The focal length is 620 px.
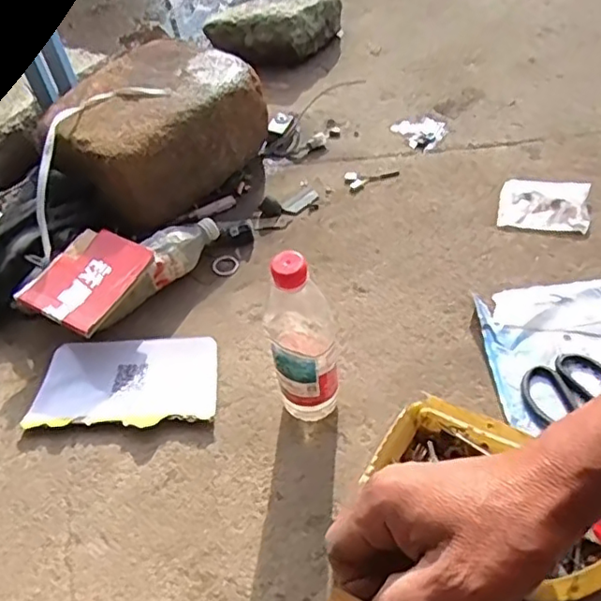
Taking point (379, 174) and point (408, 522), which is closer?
point (408, 522)

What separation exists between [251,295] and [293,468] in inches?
9.50

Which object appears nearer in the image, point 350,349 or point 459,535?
point 459,535

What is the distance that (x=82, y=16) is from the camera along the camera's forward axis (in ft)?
4.241

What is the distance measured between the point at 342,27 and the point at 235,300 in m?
0.621

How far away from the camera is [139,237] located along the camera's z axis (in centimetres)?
85.6

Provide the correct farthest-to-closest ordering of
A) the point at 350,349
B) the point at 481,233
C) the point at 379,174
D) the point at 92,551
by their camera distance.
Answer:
the point at 379,174
the point at 481,233
the point at 350,349
the point at 92,551

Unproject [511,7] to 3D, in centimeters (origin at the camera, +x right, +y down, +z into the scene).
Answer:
(35.0, -48.6, 102.0)

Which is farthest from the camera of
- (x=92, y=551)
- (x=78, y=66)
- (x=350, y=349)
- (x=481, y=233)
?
(x=78, y=66)

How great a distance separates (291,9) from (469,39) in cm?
30.1

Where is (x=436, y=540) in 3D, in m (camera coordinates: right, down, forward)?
(0.063, 0.111, 0.285)

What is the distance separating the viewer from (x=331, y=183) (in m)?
0.903

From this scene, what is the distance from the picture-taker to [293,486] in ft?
2.054

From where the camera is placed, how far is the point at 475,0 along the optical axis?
3.485 feet

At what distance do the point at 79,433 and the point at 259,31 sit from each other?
73.6cm

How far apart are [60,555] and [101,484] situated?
0.076m

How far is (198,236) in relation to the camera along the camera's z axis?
800 mm

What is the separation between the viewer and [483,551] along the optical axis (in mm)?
272

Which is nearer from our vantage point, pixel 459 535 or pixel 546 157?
pixel 459 535

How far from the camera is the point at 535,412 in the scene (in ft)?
2.128

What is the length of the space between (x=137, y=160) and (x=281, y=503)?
45.3cm

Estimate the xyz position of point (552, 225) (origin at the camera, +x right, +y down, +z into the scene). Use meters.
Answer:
(0.329, -0.098, 0.803)

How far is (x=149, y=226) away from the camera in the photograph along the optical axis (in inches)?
33.59
